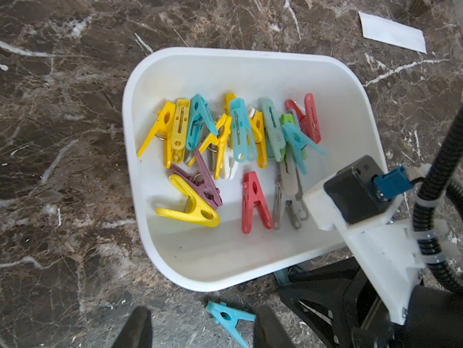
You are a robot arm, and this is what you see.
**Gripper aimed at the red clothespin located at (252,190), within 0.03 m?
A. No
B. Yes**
A.

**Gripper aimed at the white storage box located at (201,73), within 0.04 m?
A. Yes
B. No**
B.

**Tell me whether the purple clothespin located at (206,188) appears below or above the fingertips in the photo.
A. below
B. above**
B.

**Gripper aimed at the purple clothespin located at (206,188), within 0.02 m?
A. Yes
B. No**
B.

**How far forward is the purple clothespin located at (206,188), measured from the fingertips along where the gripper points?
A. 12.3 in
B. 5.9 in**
B.

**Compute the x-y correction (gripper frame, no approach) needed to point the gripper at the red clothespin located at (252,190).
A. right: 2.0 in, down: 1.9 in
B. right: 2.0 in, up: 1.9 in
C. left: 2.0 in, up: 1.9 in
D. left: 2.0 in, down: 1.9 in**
A.

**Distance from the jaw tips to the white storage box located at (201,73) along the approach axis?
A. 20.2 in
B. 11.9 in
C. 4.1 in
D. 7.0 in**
D.

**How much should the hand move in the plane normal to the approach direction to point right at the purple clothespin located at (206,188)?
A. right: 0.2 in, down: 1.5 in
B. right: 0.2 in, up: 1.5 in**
A.

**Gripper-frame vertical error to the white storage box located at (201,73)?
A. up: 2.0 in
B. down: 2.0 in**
A.

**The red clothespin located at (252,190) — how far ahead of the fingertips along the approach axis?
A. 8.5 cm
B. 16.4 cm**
B.

